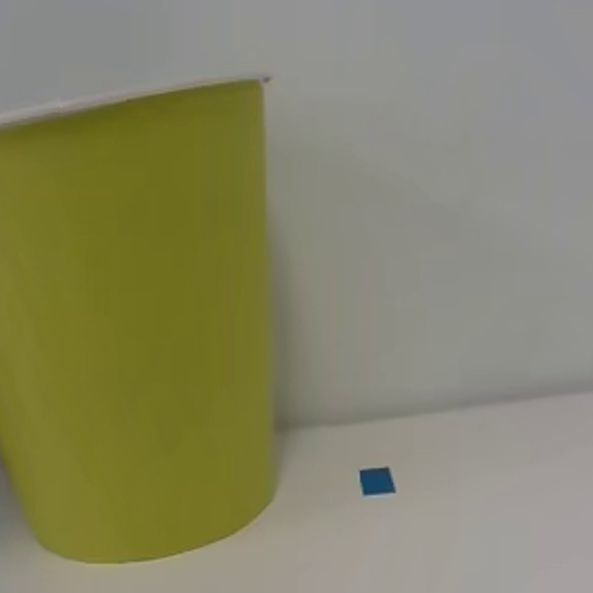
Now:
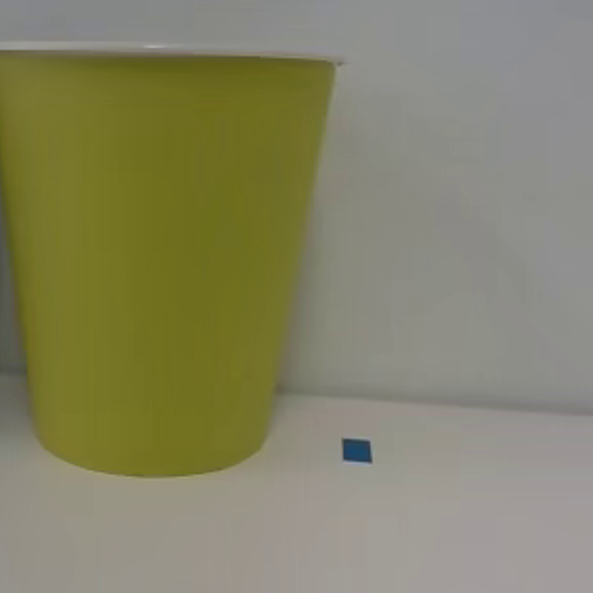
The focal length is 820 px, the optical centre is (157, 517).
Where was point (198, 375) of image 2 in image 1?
[185, 440]
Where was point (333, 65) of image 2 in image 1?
[260, 83]
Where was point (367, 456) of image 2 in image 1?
[388, 485]
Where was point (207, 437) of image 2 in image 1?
[210, 503]
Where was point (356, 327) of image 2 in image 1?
[351, 347]
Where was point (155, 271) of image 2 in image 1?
[112, 340]
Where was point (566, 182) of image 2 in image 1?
[542, 146]
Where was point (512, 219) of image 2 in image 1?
[493, 198]
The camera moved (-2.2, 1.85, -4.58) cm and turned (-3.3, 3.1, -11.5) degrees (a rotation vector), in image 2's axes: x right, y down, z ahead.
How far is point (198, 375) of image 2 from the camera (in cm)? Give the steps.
In image 1: (185, 440)
Lens distortion: small
Corrected for the turn = (185, 440) rotated by (3.3, -3.1, 11.5) degrees = (161, 395)
Disparity in x = 161 - 198 = -37 px
Pixels from centre = 161 - 157 = 4 px
Depth = (focal length × move right - pixels from centre × move ahead) / disparity = (820 × (-2.2) - 4 × (-4.58)) / (-37) = (-1804 - (-18.32)) / (-37) = -1785.68 / (-37) = 48.3 cm
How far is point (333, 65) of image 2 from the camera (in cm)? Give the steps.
In image 1: (260, 83)
Lens distortion: too large to triangulate
Depth by eye ≈ 42.5 cm
